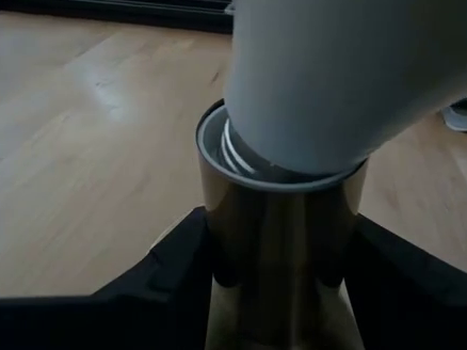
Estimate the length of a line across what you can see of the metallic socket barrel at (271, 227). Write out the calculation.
True span ≈ 3.5 cm
Opposite edges: (209, 227), (352, 227)
Span in pixels = 352 - 209 = 143 px
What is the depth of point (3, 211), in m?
0.157
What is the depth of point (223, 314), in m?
0.105
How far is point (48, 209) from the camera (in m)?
0.159
